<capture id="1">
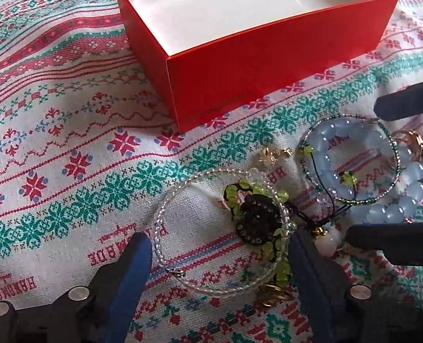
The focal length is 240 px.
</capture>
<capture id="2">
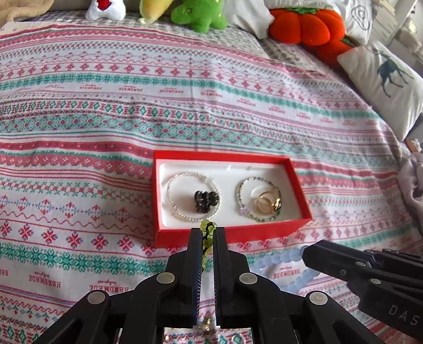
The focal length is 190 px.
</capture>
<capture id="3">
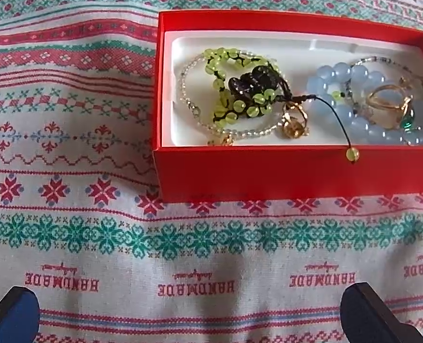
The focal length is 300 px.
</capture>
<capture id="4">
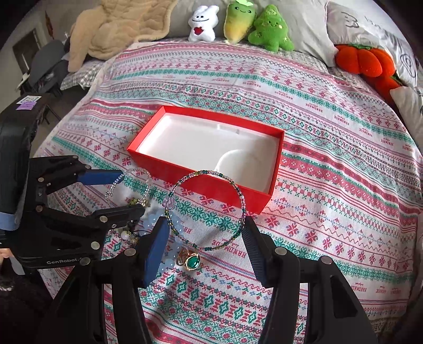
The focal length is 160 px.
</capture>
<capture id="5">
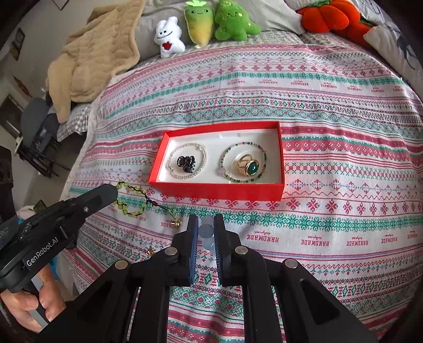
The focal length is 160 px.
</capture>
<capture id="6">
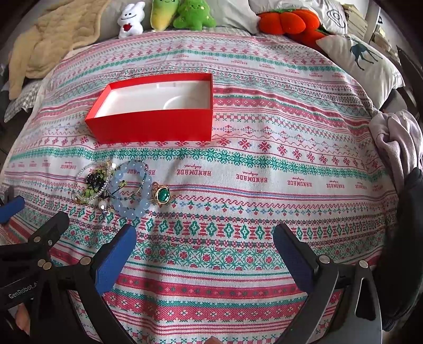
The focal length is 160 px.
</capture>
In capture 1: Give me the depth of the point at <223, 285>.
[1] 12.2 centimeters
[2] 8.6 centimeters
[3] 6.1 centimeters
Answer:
1
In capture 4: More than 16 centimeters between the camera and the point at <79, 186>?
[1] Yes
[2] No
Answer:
1
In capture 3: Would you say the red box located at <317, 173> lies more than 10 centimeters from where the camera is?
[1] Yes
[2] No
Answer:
1
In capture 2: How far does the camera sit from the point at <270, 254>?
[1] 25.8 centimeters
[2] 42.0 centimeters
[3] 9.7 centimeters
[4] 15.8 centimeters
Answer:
1
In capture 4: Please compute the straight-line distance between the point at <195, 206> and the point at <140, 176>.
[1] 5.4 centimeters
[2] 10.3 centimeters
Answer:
2
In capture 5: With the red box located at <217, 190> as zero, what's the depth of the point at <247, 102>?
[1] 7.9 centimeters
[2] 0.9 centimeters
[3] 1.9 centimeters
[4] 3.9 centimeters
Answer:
1
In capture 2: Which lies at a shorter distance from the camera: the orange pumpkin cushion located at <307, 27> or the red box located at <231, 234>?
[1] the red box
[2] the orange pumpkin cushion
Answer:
1
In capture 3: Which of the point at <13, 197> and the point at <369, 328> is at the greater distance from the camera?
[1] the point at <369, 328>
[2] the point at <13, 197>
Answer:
2
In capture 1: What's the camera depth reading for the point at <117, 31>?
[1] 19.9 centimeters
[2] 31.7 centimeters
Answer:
1
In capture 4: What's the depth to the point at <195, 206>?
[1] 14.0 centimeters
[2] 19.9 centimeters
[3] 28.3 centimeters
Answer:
2
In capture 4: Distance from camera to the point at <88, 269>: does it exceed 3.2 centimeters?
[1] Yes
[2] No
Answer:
1
